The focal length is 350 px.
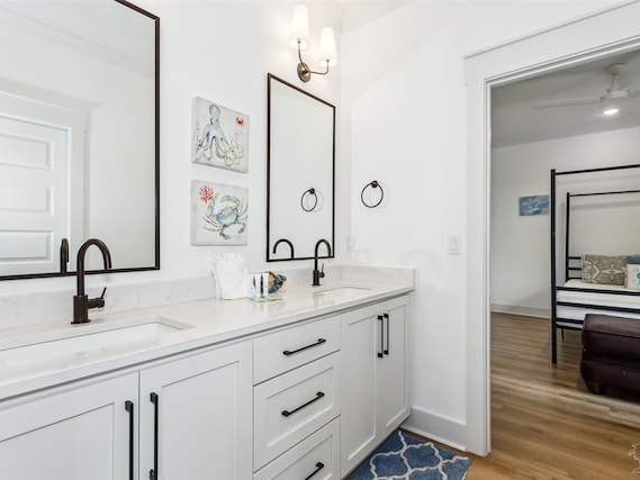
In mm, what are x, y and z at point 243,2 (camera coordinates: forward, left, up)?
(1893, 408, 1274)

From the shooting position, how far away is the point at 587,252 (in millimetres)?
4640

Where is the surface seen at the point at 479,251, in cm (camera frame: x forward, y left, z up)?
(193, -90, -6)

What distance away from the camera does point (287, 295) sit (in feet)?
6.11

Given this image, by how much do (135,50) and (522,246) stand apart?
18.0 feet

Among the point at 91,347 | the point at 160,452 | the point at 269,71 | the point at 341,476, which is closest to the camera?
the point at 160,452

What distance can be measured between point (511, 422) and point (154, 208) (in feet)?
8.10

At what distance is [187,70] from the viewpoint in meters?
1.65

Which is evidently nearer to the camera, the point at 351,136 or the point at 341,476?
the point at 341,476

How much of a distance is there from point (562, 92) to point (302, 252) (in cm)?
313

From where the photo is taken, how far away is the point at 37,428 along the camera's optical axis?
78cm

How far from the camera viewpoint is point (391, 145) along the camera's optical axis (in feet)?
7.71

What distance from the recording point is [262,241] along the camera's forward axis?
2021mm

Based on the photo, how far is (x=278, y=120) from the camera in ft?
6.88

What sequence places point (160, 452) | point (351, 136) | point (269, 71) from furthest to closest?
1. point (351, 136)
2. point (269, 71)
3. point (160, 452)

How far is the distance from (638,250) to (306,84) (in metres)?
4.70

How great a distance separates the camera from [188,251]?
5.46 ft

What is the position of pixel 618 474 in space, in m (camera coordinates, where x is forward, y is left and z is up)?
(1.72, -1.51, -1.19)

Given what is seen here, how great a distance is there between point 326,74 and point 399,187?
0.98 meters

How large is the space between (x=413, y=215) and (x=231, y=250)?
3.79ft

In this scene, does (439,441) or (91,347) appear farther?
(439,441)

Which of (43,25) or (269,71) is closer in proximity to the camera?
(43,25)

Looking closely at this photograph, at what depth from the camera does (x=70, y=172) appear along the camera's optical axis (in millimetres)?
1299
